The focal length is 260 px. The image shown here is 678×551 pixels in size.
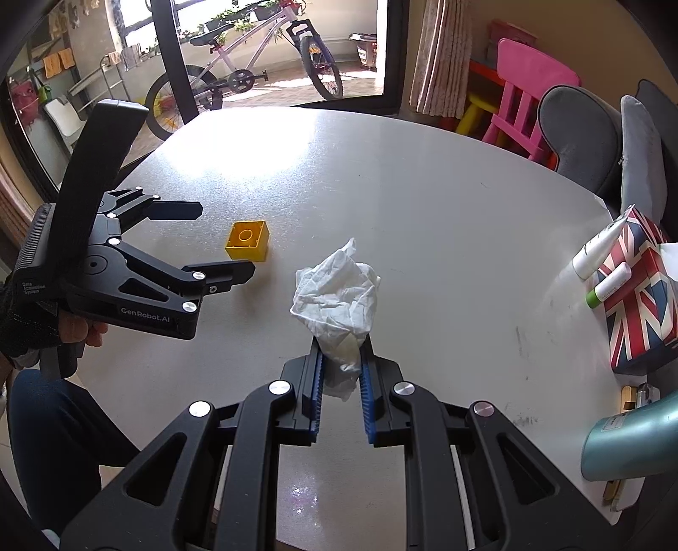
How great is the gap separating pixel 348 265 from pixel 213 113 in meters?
0.57

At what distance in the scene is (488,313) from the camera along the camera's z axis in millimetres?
193

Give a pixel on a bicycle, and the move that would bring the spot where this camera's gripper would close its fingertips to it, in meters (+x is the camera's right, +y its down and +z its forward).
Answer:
(247, 73), offset (-0.508, -1.145, 0.927)

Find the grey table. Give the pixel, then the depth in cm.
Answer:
(424, 204), 26.1 cm

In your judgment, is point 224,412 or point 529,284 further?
point 529,284

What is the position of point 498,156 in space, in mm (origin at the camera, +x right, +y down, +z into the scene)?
(248, -186, 322)

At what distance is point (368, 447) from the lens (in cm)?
14.6

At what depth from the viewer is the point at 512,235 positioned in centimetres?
23.8

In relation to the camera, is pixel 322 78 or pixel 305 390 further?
pixel 322 78

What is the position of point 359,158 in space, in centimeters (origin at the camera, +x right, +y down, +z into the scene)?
(2.6, -14.8, 30.8)

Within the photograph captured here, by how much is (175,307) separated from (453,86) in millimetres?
1344

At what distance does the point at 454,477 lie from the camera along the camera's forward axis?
0.140ft

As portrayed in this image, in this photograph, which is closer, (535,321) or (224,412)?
(224,412)

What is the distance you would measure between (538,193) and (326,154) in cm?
30.7

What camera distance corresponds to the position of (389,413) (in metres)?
0.07

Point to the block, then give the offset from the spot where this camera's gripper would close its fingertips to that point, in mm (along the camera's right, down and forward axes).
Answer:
[247, 240], offset (-81, -66, 85)

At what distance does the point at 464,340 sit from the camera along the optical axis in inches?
7.21

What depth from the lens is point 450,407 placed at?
7.4 cm

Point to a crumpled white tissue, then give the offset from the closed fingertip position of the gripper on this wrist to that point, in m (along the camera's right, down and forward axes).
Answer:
(337,293), offset (-0.002, -0.029, -0.017)

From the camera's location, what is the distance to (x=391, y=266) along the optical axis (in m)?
0.22

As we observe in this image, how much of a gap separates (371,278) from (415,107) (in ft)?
4.56
